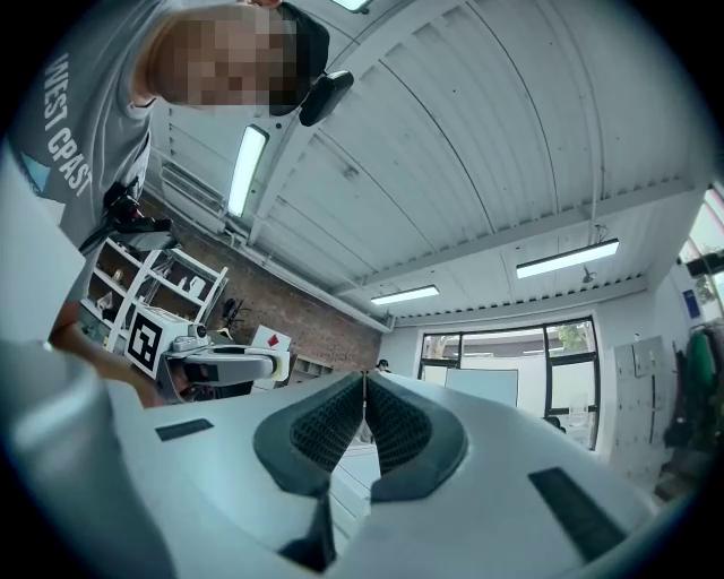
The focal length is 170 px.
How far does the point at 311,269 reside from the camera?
10.976 ft

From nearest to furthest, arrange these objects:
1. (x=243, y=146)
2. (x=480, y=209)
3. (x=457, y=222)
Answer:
(x=243, y=146), (x=480, y=209), (x=457, y=222)

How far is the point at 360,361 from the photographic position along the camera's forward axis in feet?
13.263

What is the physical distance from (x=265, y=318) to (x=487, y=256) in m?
3.580

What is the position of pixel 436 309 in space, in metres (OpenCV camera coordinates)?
(1.577, 0.455, 3.518)

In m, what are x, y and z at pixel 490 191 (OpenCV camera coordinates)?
(1.159, -0.880, 1.225)

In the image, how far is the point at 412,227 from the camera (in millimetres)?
1878

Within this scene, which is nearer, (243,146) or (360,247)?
(243,146)

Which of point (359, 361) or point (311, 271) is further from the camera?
point (359, 361)

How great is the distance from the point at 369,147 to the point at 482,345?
3.883 metres

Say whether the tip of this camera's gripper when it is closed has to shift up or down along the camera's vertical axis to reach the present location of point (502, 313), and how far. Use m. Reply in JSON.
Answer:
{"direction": "down", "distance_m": 0.423}

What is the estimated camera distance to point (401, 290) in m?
3.163

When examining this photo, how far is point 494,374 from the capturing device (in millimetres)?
2131

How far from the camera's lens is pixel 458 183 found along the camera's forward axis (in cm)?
127.8

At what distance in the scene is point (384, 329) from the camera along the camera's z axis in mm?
4350

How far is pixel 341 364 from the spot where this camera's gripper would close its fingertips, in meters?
3.963

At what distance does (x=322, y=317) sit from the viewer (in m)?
3.608

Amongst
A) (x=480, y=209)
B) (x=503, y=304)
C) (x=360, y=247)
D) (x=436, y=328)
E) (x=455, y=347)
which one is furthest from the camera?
(x=436, y=328)

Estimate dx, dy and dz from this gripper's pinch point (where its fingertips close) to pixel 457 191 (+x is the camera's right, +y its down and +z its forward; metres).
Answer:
(0.882, -0.948, 1.239)

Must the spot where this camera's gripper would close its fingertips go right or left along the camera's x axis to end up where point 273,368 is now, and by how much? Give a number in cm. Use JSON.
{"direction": "left", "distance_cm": 9.9}

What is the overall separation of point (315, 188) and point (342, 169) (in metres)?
0.423

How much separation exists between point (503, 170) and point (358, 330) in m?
3.993

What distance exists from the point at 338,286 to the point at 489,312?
122.11 inches

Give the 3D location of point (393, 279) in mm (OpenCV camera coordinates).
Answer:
(458, -127, 2573)

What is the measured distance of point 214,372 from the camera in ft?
0.424

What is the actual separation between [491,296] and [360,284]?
7.704ft
